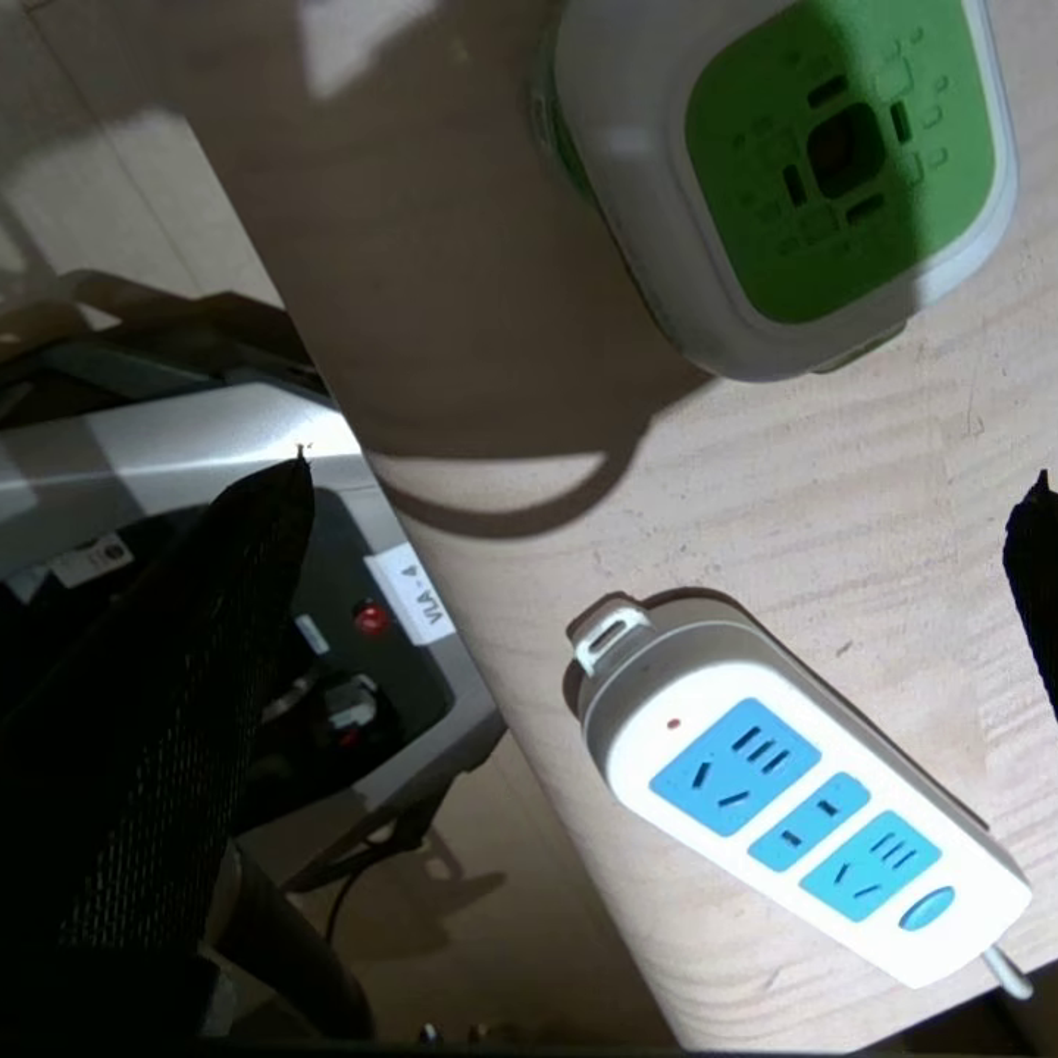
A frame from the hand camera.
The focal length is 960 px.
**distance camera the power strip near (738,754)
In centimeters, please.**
23.1 centimeters.

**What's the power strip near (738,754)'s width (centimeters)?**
5.4 centimeters.

